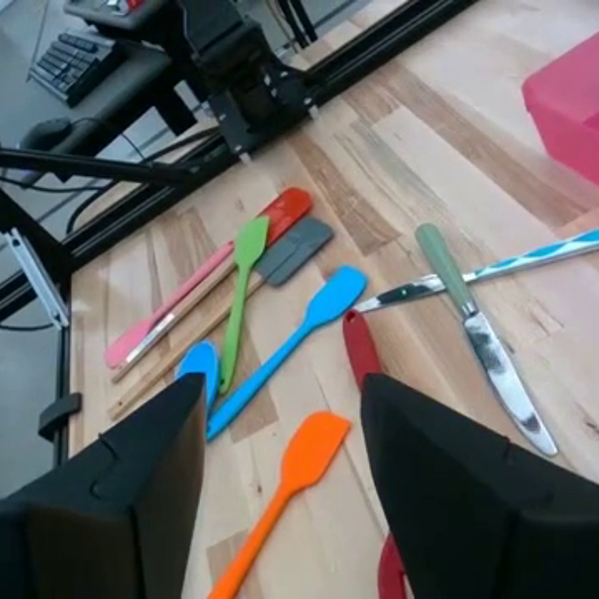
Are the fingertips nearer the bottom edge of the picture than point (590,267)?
Yes.
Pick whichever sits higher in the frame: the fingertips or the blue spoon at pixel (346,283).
In the frame, the blue spoon at pixel (346,283) appears higher than the fingertips.
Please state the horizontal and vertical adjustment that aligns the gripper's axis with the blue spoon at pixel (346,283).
You'd move 9.1 cm right and 10.3 cm down.
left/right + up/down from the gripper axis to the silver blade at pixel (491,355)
It's 17.3 cm right and 11.5 cm down.
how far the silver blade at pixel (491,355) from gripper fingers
32.6 cm in a straight line.
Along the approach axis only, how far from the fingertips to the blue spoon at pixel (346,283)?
Approximately 37.4 cm.
